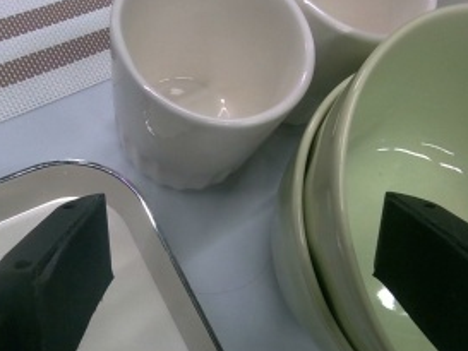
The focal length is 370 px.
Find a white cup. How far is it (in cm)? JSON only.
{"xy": [213, 43], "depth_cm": 15.1}
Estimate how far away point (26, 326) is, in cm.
6.3
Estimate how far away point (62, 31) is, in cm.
17.5
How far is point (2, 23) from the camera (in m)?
0.17
